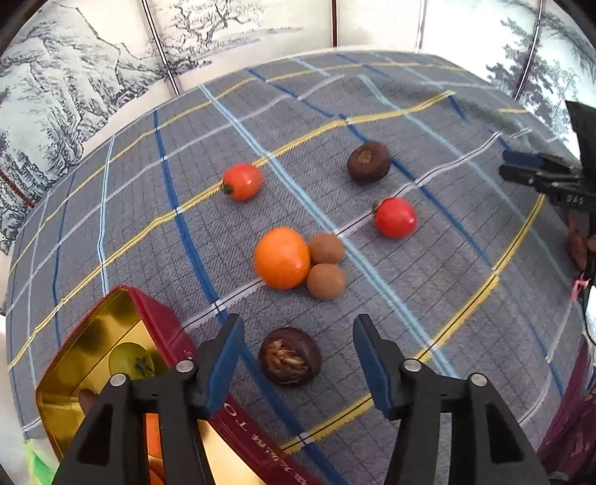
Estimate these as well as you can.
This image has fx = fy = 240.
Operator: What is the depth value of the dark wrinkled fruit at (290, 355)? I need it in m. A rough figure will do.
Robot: 0.12
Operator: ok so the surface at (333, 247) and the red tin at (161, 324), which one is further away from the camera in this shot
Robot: surface at (333, 247)
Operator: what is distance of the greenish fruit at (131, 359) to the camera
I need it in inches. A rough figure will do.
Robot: 4
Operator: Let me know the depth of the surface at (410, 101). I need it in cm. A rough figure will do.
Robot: 29
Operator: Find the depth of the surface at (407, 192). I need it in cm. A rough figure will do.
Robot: 20
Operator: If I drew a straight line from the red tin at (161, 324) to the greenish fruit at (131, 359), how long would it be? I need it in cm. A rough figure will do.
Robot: 4
